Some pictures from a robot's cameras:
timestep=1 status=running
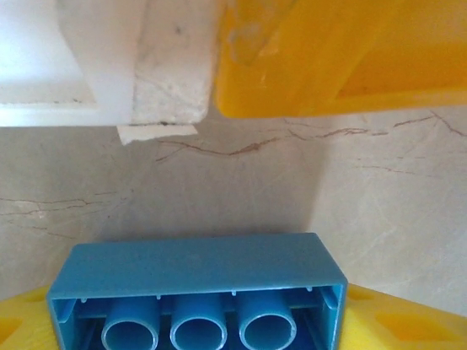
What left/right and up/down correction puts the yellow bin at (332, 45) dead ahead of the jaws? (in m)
right 0.013; up 0.069
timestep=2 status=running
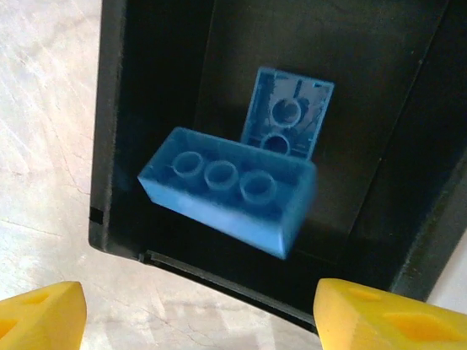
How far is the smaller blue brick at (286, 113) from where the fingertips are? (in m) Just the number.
0.089
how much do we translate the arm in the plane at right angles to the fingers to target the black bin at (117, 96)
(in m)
left 0.028; up 0.046
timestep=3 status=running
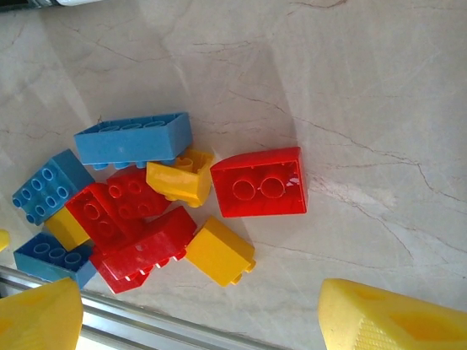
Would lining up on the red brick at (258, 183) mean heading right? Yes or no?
Yes
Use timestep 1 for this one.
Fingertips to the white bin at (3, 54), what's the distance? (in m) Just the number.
0.077
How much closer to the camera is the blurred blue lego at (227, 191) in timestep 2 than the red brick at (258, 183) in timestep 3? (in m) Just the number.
0.059
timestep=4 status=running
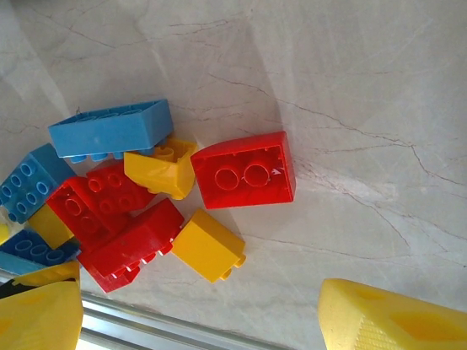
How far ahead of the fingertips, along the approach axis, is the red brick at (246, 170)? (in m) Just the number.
0.083
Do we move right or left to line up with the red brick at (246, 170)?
right
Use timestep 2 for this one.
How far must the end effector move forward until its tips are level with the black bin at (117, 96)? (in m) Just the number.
0.047
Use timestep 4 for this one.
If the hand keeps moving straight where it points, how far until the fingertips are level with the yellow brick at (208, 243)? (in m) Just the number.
0.096
